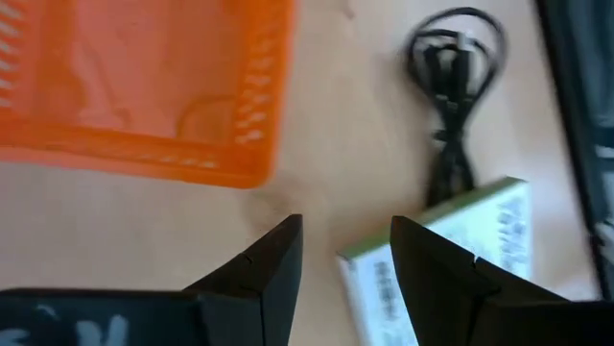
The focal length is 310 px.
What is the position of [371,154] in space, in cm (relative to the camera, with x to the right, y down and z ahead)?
(3.5, -1.2, 17.7)

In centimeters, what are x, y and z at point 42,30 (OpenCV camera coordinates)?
(-11.1, -6.1, 12.8)

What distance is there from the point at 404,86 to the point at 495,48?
0.078m

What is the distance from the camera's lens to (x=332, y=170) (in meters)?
0.170

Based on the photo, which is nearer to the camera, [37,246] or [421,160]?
[37,246]

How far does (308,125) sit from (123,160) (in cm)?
9.6

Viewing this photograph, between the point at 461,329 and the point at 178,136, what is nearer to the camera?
the point at 461,329

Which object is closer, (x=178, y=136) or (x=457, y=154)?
(x=178, y=136)

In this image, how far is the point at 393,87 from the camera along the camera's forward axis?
0.181 meters

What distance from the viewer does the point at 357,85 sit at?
0.174 meters

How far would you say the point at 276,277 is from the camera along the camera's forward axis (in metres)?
0.068

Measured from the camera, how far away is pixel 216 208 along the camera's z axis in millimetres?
152

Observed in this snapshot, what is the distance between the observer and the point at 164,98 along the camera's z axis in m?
0.142

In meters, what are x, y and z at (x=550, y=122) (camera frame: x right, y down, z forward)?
(0.173, -0.039, 0.221)

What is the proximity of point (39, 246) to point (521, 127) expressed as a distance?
280 millimetres

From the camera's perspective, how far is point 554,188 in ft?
0.733

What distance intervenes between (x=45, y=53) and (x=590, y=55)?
334 millimetres

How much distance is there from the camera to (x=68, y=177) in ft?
0.436

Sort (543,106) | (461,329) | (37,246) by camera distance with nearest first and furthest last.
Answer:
1. (461,329)
2. (37,246)
3. (543,106)

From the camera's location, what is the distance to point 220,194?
152 mm

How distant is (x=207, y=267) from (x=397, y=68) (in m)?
0.151

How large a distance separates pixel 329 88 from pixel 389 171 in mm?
58

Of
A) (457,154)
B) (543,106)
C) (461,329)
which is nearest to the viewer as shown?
(461,329)
